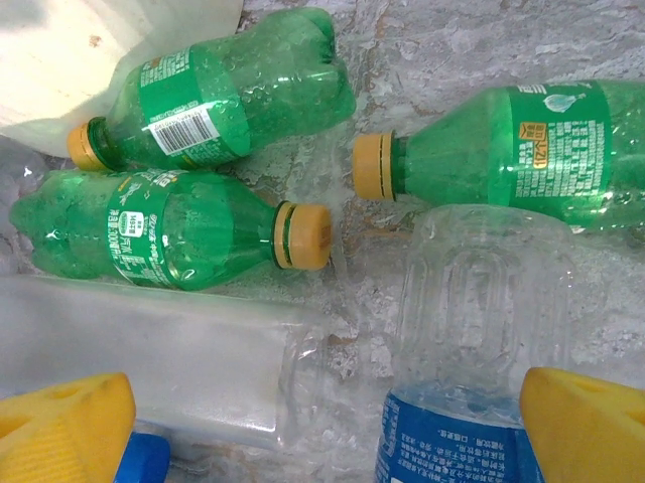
Which way should a virtual pan shift the view, left or right, so that the green bottle at (200, 106) drifts toward the edge?
a. left
b. right
b. right
Hit the blue cap at (146, 457) sideways toward the nearest side edge of the frame. Which way is that, left or right?
a. left
b. right
a. left
Cropping in from just one edge, from which edge, top or bottom, would the green bottle at (200, 106) survive longer than the blue cap at (146, 457)?
a. top
b. bottom
b. bottom
As seen from the camera, a string stretched from the gripper to the green bottle at (200, 106) would run in which direction, right or left?
a. right
b. left
b. left
If paint floods the photo upward from the bottom, does the blue cap at (146, 457) stay clear of it longer than the green bottle at (200, 106)?
a. yes
b. no
b. no
